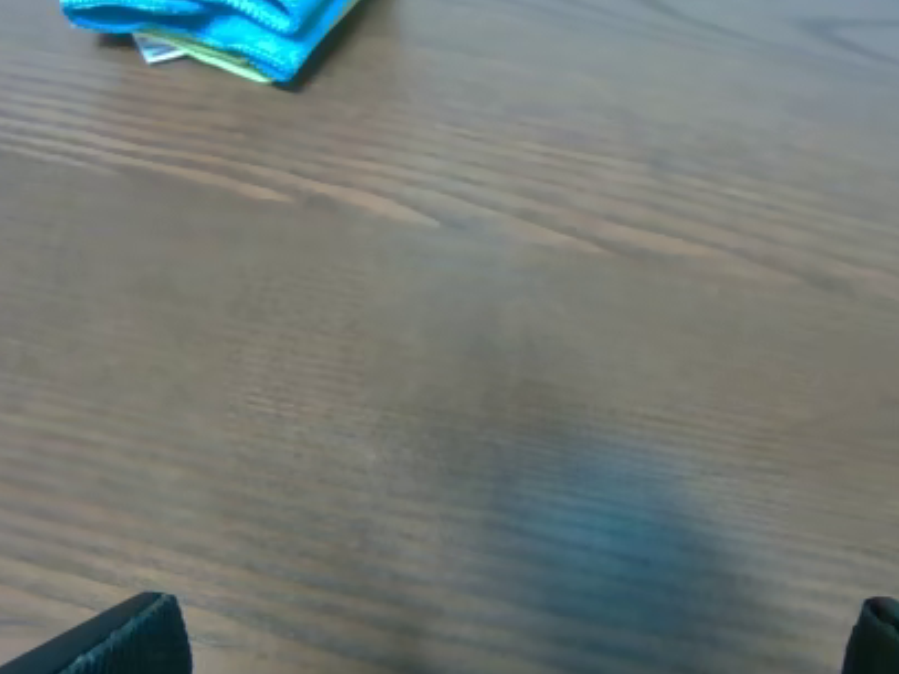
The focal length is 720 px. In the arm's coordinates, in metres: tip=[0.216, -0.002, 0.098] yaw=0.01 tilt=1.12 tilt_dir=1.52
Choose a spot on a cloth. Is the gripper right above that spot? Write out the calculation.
Cloth: at (263, 20)
Where the gripper would land: below the picture
Error right in the picture ≈ -0.104 m
Error up in the picture ≈ 0.295 m
Picture right, in the arm's axes = (cos(yaw), sin(yaw)) = (cos(0.01), sin(0.01)) = (1.000, 0.010)
Picture up, in the arm's axes = (-sin(yaw), cos(yaw)) = (-0.010, 1.000)
Move = error right × picture right + error up × picture up = -0.104 × (1.000, 0.010) + 0.295 × (-0.010, 1.000) = (-0.107, 0.294) m
New position = tip + move = (0.216, -0.002) + (-0.107, 0.294) = (0.109, 0.292) m
Length of the move = √((-0.107)² + 0.294²) = 0.313 m
Lined up (within 0.02 m)? 0.313 ≥ 0.02, so no
